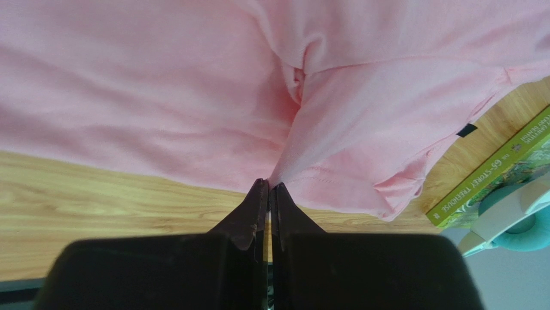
Q1. Is the green book @ <518, 162> to the right or left of the gripper in the image?
A1. right

Q2. right or left: where does the green book @ <518, 162> have to go to get to the pink cloth @ <216, 94>?
A2. left

Q3. When the pink cloth @ <216, 94> is moved to the green book @ <518, 162>, is the motion up or down in the image?
A3. down

Q4. Would the fingertips stop short of the green book @ <518, 162> with the gripper advancing 6 centimeters? Reply YES or NO.
A4. YES

Q5. Would the gripper's fingertips be past the pink cloth @ <216, 94> after a 7 centimeters push forward? Reply YES or NO.
A5. YES

